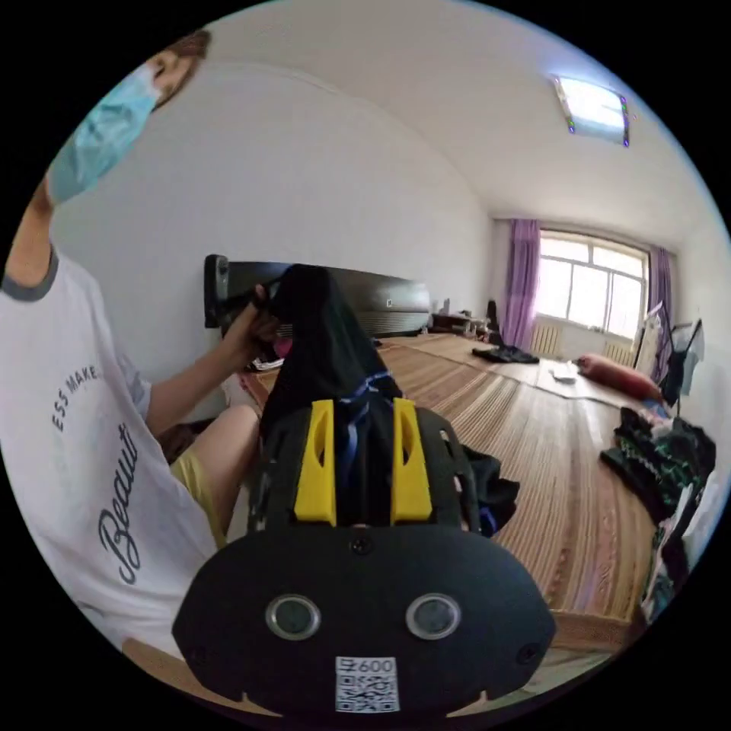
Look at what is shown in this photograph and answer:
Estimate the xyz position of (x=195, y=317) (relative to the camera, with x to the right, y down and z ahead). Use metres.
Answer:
(-1.275, -0.440, 1.310)

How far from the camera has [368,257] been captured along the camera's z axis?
218.1 centimetres

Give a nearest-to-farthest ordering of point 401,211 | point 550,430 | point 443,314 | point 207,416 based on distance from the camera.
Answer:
point 550,430
point 207,416
point 401,211
point 443,314

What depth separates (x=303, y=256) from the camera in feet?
5.71

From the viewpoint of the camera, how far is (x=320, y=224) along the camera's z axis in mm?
1716

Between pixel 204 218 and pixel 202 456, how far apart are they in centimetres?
170.6

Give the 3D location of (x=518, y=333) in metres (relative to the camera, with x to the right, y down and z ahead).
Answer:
(3.641, -0.944, 4.132)

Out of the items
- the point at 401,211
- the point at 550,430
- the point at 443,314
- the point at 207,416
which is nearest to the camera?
the point at 550,430

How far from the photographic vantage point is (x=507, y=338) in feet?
14.26

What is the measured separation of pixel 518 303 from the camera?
4015 mm

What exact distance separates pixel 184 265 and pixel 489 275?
18.626ft

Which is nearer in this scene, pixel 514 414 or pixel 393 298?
pixel 514 414

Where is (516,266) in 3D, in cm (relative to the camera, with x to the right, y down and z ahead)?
(364.0, -253.9, 384.8)

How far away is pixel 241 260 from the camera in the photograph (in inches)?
55.80

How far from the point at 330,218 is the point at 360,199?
1.573ft

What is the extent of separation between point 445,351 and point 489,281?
13.572 ft

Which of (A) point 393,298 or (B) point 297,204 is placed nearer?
(B) point 297,204

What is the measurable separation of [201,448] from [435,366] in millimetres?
1319

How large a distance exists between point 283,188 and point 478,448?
7.431ft

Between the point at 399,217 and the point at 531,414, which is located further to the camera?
the point at 399,217

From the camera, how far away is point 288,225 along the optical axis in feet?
5.06

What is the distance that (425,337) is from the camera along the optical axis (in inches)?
96.88

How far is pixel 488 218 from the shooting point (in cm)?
370.6
